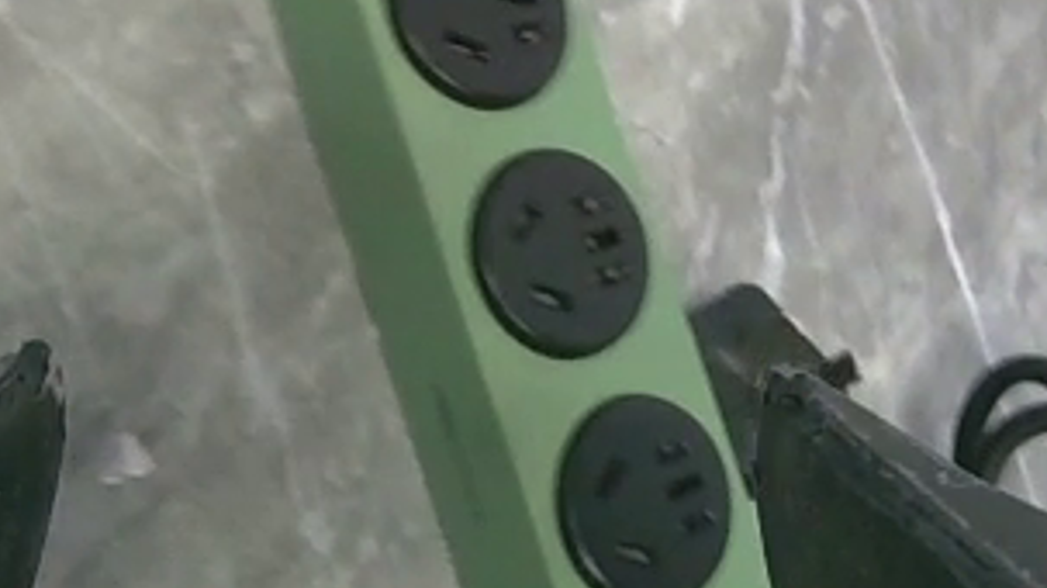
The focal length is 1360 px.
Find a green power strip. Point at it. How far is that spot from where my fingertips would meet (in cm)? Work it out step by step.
Where the fingertips would meet: at (404, 394), depth ≈ 14.9 cm
Green power strip: at (551, 382), depth ≈ 22.8 cm
Ahead = object depth - fingertip depth = 22.8 - 14.9 = 7.9 cm
Right of the fingertips ≈ 2.1 cm
Down from the fingertips ≈ 0.7 cm
Straight-line distance = √(ahead² + right² + down²) = √(7.9² + 2.1² + 0.7²) = 8.2 cm
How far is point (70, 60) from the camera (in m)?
0.227
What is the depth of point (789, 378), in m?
0.139
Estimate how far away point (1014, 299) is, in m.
0.339
